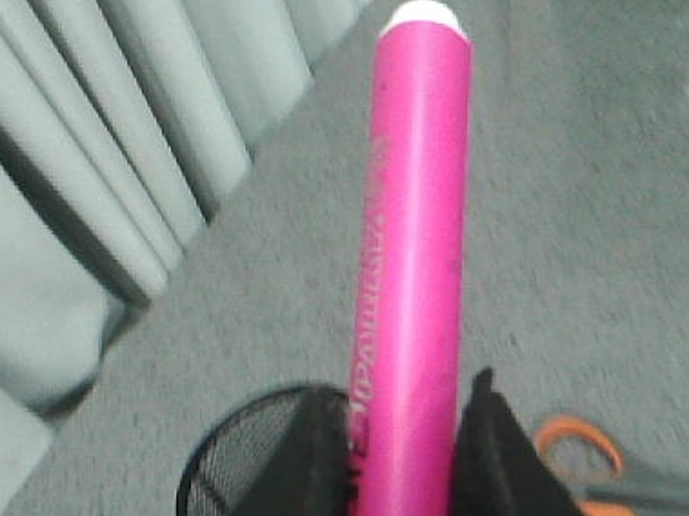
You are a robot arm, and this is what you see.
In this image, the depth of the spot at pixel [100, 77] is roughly 592 mm.
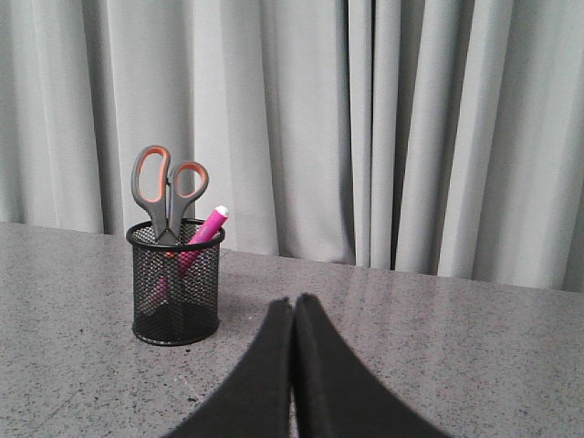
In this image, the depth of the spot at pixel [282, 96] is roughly 647 mm.
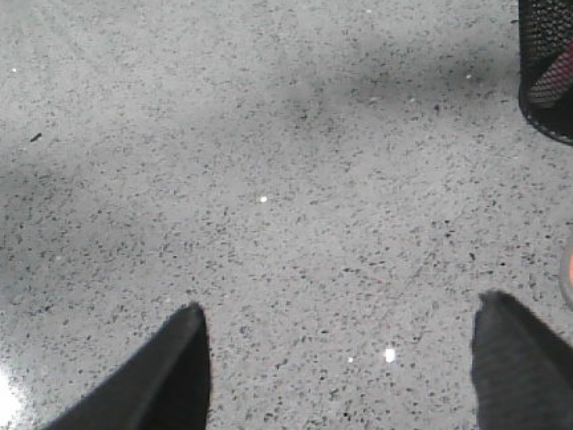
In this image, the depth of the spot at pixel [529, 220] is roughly 308 mm.
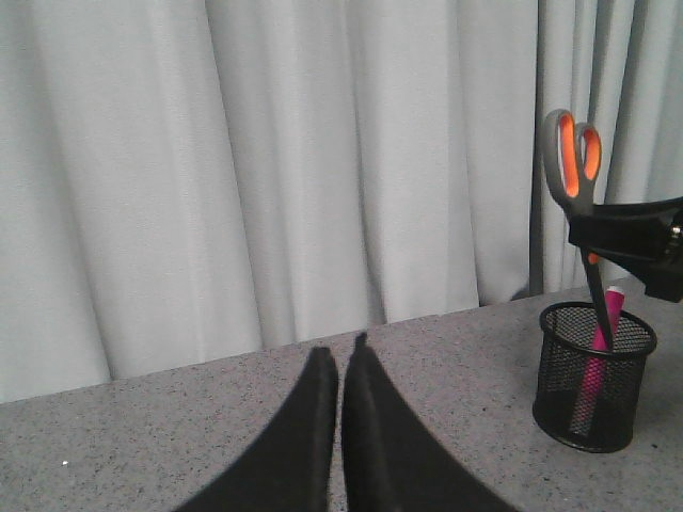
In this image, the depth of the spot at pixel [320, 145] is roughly 540 mm.
